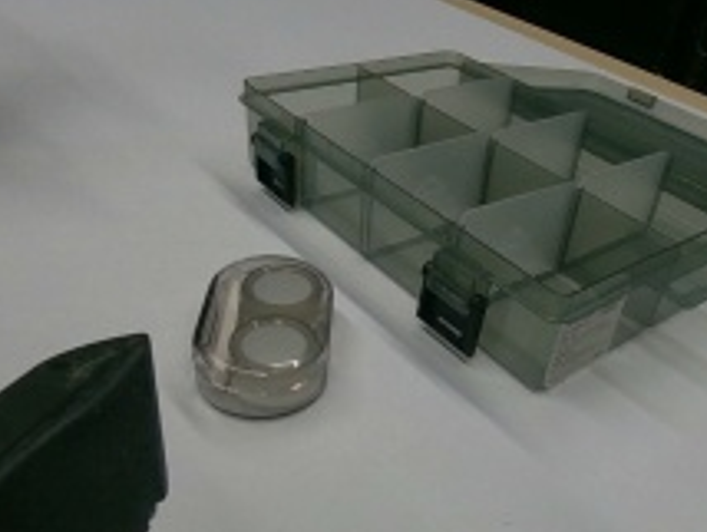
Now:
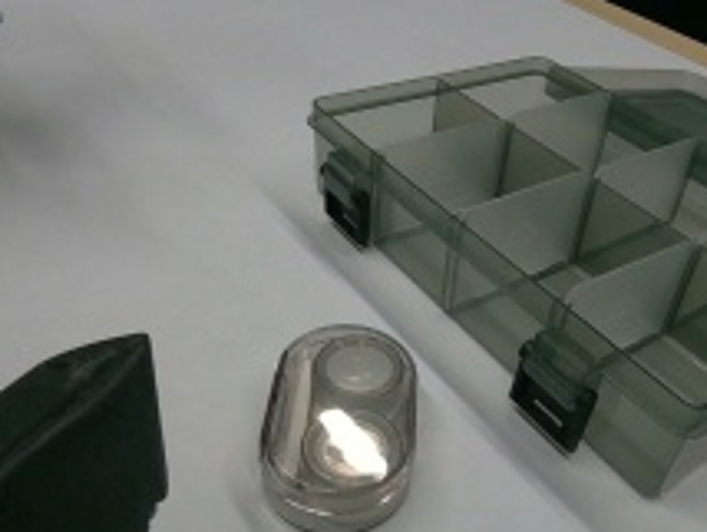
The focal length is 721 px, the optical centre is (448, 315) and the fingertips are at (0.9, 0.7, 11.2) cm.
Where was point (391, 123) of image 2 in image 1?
[316, 103]
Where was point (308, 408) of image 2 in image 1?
[237, 316]
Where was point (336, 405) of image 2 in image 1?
[261, 314]
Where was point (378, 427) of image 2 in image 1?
[297, 330]
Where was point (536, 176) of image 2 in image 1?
[442, 137]
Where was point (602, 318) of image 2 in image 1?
[496, 247]
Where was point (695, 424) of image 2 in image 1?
[565, 312]
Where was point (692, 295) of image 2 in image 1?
[579, 238]
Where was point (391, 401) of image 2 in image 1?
[309, 311]
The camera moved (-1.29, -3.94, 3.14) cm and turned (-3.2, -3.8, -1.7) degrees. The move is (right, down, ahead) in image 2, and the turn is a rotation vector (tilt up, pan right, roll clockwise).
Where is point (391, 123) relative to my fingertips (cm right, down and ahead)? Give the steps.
In image 1: (316, 103)
Lens distortion: small
Without the rotation = (316, 103) rotated by (3.2, 3.8, 1.7) degrees = (370, 58)
Parallax in y = 58 - 123 = -65 px
Pixels from centre = 58 - 315 = -257 px
Depth = (focal length × move down - pixels from centre × move ahead) / parallax = (721 × (-3.94) - (-257) × 3.14) / (-65) = (-2840.74 - (-806.98)) / (-65) = -2033.76 / (-65) = 31.3 cm
Right of the camera = (x - centre x) × depth / focal length = (391 - 448) × 31.3 / 721 = -2.5 cm
Down from the camera = (y - centre y) × depth / focal length = (123 - 315) × 31.3 / 721 = -8.3 cm
From the fingertips = (right, down, depth) - fingertips = (-2.5, -8.3, 31.3) - (0.9, 0.7, 11.2) = (-3.4, -9.0, 20.1) cm
Is that point where the fingertips would close? no
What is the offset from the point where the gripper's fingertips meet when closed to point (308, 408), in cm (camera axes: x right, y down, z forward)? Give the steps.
In image 1: (237, 316)
Lens distortion: small
Without the rotation = (237, 316) rotated by (3.2, 3.8, 1.7) degrees = (288, 271)
Parallax in y = 271 - 408 = -137 px
Pixels from centre = 271 - 315 = -44 px
Depth = (focal length × move down - pixels from centre × move ahead) / parallax = (721 × (-3.94) - (-44) × 3.14) / (-137) = (-2840.74 - (-138.16)) / (-137) = -2702.58 / (-137) = 19.7 cm
Right of the camera = (x - centre x) × depth / focal length = (308 - 448) × 19.7 / 721 = -3.8 cm
Down from the camera = (y - centre y) × depth / focal length = (408 - 315) × 19.7 / 721 = 2.5 cm
From the fingertips = (right, down, depth) - fingertips = (-3.8, 2.5, 19.7) - (0.9, 0.7, 11.2) = (-4.7, 1.8, 8.5) cm
Is that point where the fingertips would close? no
